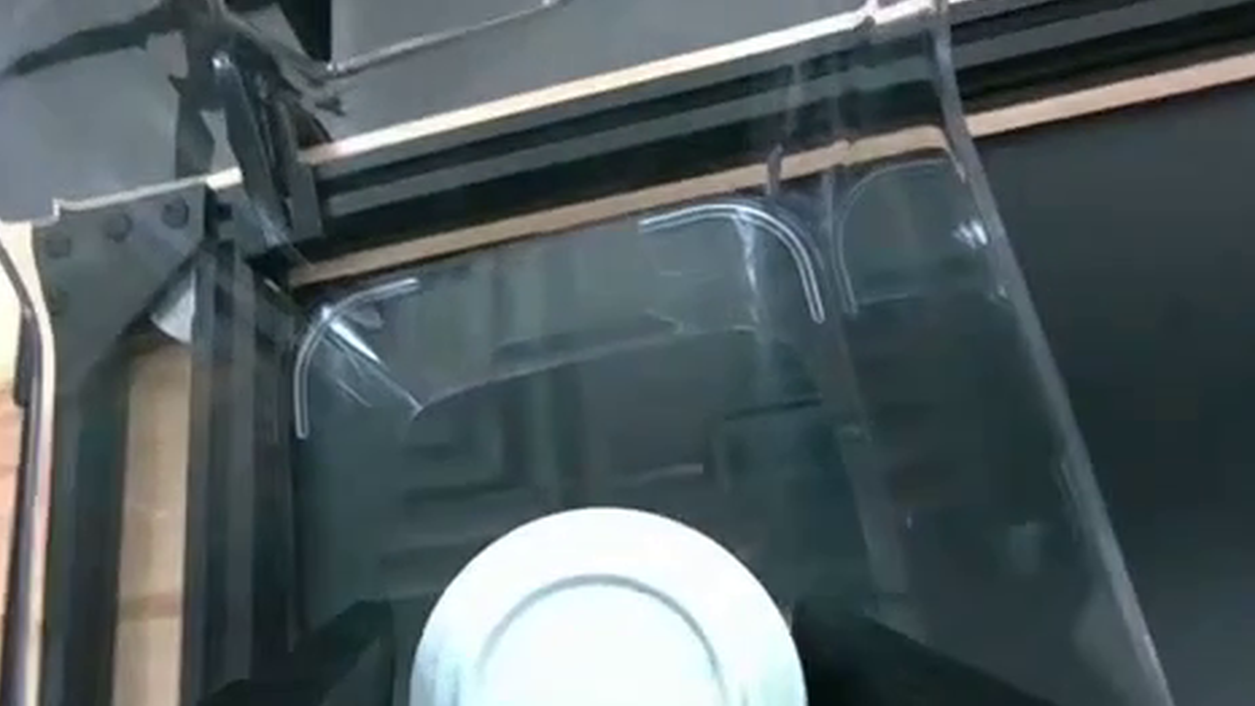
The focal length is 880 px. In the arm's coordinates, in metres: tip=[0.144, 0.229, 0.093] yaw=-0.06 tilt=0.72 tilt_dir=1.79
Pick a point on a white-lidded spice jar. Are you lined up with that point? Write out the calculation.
White-lidded spice jar: pixel (609, 704)
Spot straight below the gripper: (597, 635)
Offset right in the picture ≈ 0.004 m
Offset up in the picture ≈ -0.011 m
Picture right, in the arm's axes = (cos(yaw), sin(yaw)) = (cos(-0.06), sin(-0.06)) = (0.998, -0.060)
Picture up, in the arm's axes = (-sin(yaw), cos(yaw)) = (0.060, 0.998)
Move = offset right × picture right + offset up × picture up = 0.004 × (0.998, -0.060) + (-0.011) × (0.060, 0.998) = (0.003, -0.011) m
New position = tip + move = (0.144, 0.229) + (0.003, -0.011) = (0.147, 0.218) m
Distance to move = √(0.003² + (-0.011)²) = 0.011 m
Lined up (within 0.02 m)? 0.011 < 0.02, so yes
